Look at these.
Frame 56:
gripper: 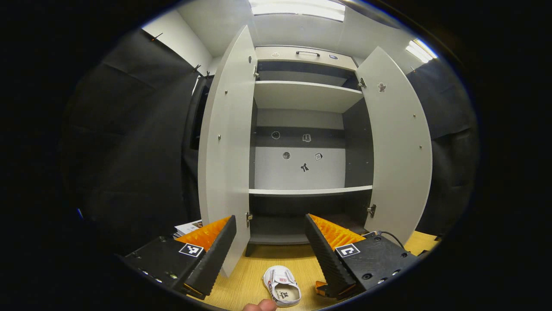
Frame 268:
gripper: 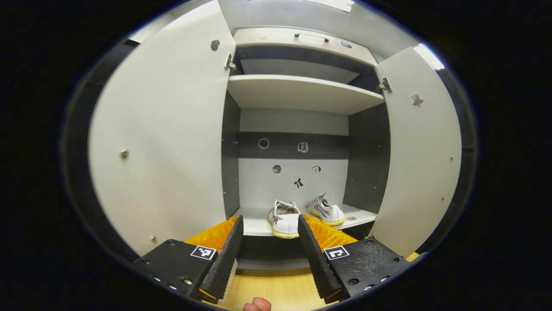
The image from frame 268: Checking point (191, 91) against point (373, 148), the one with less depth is point (191, 91).
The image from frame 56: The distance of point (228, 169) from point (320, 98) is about 559 millimeters.
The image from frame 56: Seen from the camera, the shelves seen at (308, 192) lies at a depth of 412 millimeters.
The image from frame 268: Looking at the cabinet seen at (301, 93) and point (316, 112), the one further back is point (316, 112).
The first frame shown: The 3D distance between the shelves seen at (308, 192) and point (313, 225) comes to 303 millimeters.
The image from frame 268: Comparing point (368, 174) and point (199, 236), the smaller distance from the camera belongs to point (199, 236).
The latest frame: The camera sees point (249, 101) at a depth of 466 millimeters.
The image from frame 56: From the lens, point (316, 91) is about 515 millimeters away.
